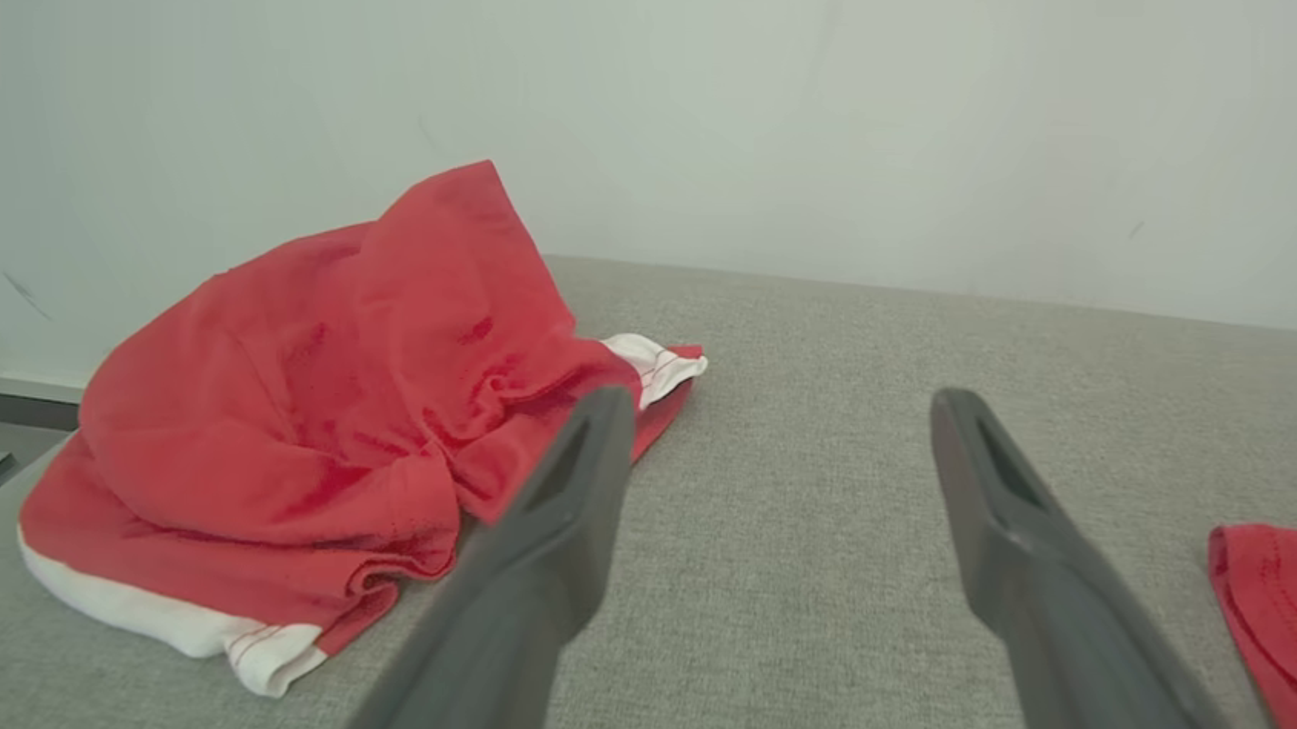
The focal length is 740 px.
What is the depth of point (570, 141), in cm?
59.6
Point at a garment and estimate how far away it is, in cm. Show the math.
Pixel: (327, 412)
Edge pixels: (70, 604), (551, 282)
Size in the image = √((551 - 70)² + (604 - 282)²) = 579 px
Physical size ≈ 20.8 cm
Distance = focal length · physical size / size in the image = 740 · 20.8 / 579 = 26.6 cm
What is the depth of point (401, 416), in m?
0.262
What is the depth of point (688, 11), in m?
0.542
